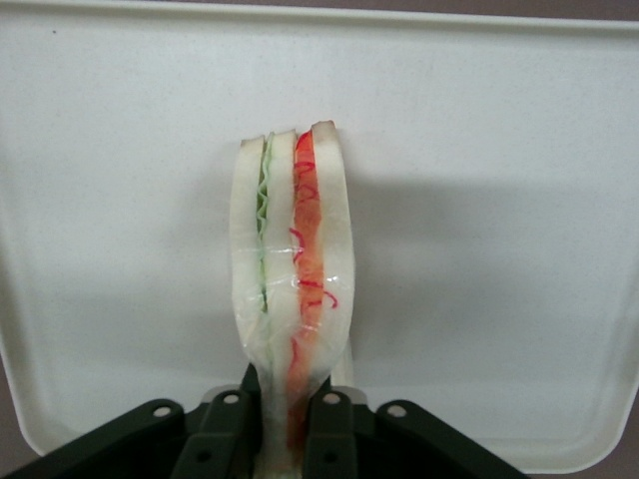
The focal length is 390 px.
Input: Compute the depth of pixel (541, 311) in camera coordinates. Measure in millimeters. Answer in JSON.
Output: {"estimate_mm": 228}
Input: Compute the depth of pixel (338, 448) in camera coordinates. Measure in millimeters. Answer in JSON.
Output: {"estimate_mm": 88}
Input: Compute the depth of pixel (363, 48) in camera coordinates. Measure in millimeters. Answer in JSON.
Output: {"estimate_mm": 183}
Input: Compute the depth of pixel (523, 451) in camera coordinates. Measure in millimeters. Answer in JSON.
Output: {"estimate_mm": 261}
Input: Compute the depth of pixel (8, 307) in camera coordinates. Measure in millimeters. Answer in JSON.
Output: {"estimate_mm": 221}
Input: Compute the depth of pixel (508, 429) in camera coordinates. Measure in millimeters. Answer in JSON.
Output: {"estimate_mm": 255}
